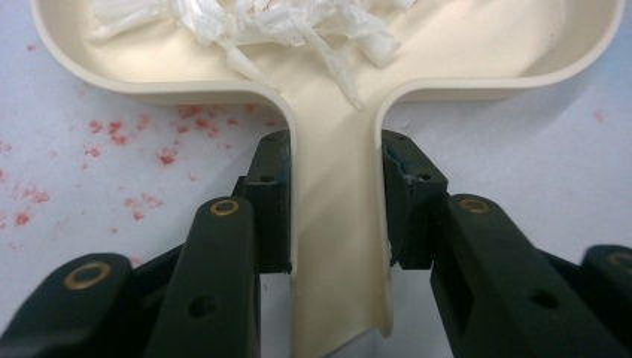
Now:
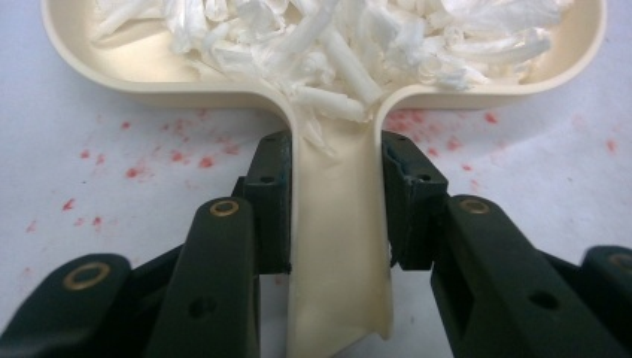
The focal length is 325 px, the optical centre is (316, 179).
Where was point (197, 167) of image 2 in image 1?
[17, 227]
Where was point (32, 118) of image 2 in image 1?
out of view
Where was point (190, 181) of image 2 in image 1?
[15, 242]
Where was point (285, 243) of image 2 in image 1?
on the gripper
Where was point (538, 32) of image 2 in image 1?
out of view
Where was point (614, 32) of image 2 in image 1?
out of view
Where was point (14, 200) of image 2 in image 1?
out of view
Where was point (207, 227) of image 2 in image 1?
on the gripper
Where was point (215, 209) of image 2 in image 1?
on the gripper
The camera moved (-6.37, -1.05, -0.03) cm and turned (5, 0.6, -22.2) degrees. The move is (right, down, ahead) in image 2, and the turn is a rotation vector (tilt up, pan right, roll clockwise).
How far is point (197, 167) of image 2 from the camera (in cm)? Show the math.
In image 1: (17, 227)
Lens distortion: small
Corrected for the turn = (17, 227) rotated by (-5, -0.6, 22.2) degrees = (9, 137)
Shift in x = 9 - 197 = -188 px
Pixels from centre = 9 - 316 = -307 px
Depth = (focal length * move right - pixels from centre * move ahead) / shift = (325 * (-6.37) - (-307) * (-0.03)) / (-188) = (-2070.25 - 9.21) / (-188) = -2079.46 / (-188) = 11.1 cm
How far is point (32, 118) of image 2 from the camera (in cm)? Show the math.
In image 1: out of view, so can't triangulate
Estimated depth: about 10.9 cm
